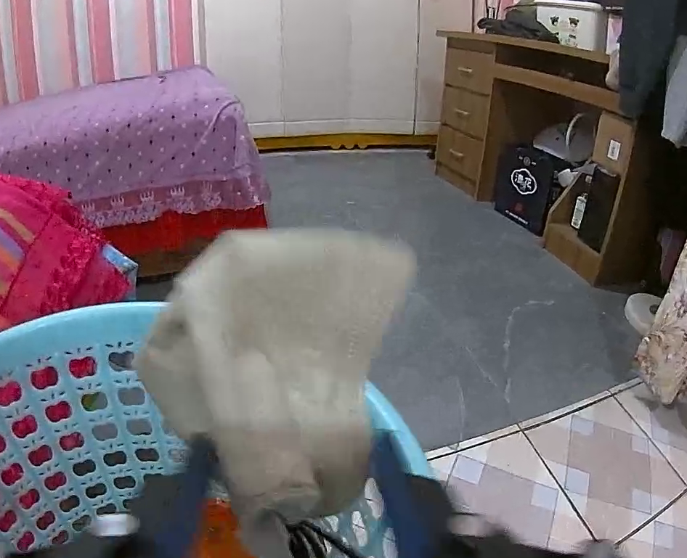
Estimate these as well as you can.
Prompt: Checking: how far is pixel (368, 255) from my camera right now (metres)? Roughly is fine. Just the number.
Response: 0.13

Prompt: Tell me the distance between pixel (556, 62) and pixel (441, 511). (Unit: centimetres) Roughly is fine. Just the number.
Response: 177

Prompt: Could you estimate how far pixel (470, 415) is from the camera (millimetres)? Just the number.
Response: 820

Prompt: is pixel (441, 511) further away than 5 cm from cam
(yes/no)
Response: Yes.

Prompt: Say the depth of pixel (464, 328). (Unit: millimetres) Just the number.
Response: 1070

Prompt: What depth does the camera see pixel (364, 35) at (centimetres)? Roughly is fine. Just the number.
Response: 224

